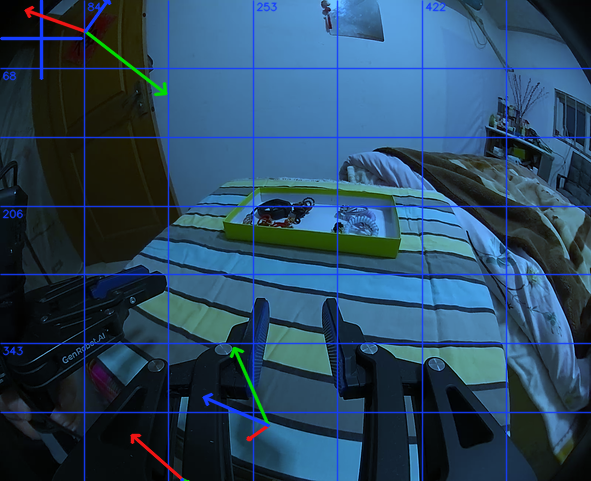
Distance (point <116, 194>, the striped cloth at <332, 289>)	129.2 cm
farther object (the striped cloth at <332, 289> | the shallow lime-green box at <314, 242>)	the shallow lime-green box
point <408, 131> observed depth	135.7 cm
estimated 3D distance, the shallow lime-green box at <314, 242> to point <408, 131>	156.8 cm
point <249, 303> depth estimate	26.4 cm
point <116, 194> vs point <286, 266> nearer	point <286, 266>
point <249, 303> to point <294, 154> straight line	127.9 cm
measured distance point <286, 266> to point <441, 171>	62.6 cm
